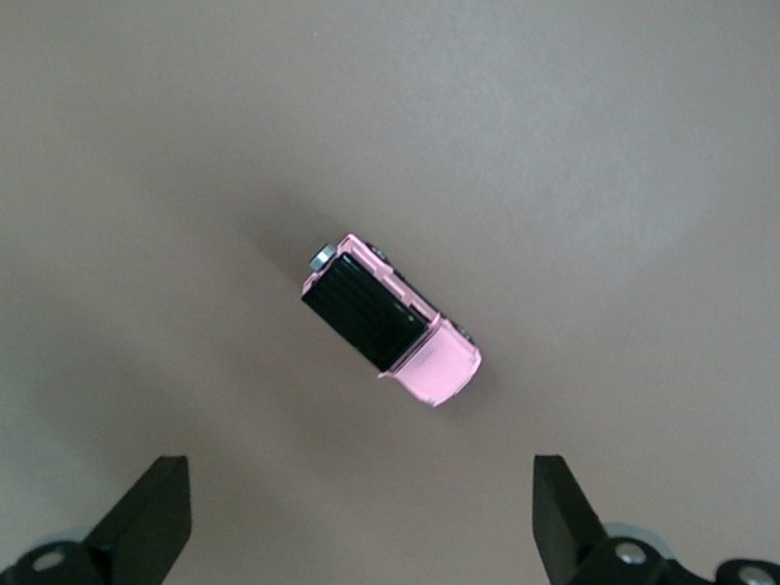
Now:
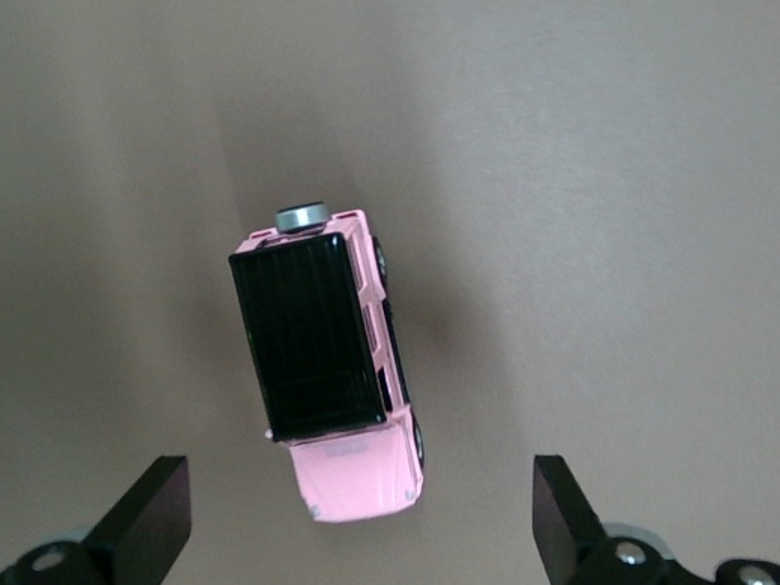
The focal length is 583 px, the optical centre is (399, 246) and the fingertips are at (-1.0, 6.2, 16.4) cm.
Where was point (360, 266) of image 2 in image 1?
[367, 261]
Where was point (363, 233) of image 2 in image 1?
[358, 244]
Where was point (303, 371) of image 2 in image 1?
[373, 330]
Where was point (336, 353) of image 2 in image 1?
[381, 310]
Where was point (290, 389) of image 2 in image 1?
[373, 342]
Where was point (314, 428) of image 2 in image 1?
[398, 355]
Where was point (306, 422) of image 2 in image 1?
[391, 353]
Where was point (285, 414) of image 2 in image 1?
[377, 356]
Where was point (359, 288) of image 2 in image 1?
[373, 273]
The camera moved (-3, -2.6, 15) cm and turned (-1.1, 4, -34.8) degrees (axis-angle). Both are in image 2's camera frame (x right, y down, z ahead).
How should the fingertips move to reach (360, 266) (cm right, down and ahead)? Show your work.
In image 1: (367, 261)
Lens distortion: small
With the camera's turn undone = (367, 261) rotated by (1.1, -4, 34.8) degrees = (329, 217)
Parallax in y = 217 − 266 = -49 px
Pixels from centre = 217 − 246 = -29 px
Depth = (focal length × move down − pixels from centre × move ahead) / parallax = (583 × (-2.6) − (-29) × 15) / (-49) = (-1515.8 − (-435)) / (-49) = -1080.8 / (-49) = 22.1 cm
Right of the camera = (x − centre x) × depth / focal length = (360 − 399) × 22.1 / 583 = -1.5 cm
Down from the camera = (y − centre y) × depth / focal length = (266 − 246) × 22.1 / 583 = 0.8 cm
From the fingertips = (right, down, depth) − fingertips = (-1.5, 0.8, 22.1) − (-1.0, 6.2, 16.4) = (-0.5, -5.4, 5.7) cm
If I closed now, would that point be between the fingertips? no
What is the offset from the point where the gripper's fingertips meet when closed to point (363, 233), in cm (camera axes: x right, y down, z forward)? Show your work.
In image 1: (358, 244)
Lens distortion: small
With the camera's turn undone = (358, 244) rotated by (1.1, -4, 34.8) degrees = (331, 198)
Parallax in y = 198 − 233 = -35 px
Pixels from centre = 198 − 246 = -48 px
Depth = (focal length × move down − pixels from centre × move ahead) / parallax = (583 × (-2.6) − (-48) × 15) / (-35) = (-1515.8 − (-720)) / (-35) = -795.8 / (-35) = 22.7 cm
Right of the camera = (x − centre x) × depth / focal length = (363 − 399) × 22.7 / 583 = -1.4 cm
Down from the camera = (y − centre y) × depth / focal length = (233 − 246) × 22.7 / 583 = -0.5 cm
From the fingertips = (right, down, depth) − fingertips = (-1.4, -0.5, 22.7) − (-1.0, 6.2, 16.4) = (-0.4, -6.7, 6.3) cm
If I closed now, would that point be between the fingertips? no
